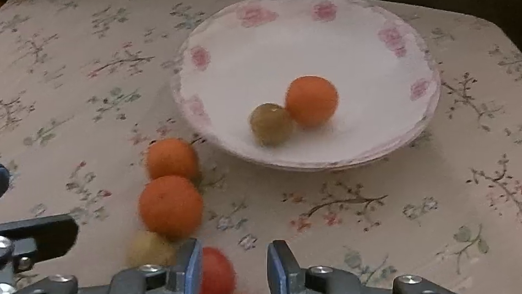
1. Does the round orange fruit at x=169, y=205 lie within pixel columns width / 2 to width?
no
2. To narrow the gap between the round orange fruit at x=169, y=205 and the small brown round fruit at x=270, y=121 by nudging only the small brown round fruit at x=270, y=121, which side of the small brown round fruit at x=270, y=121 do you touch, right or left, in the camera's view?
right
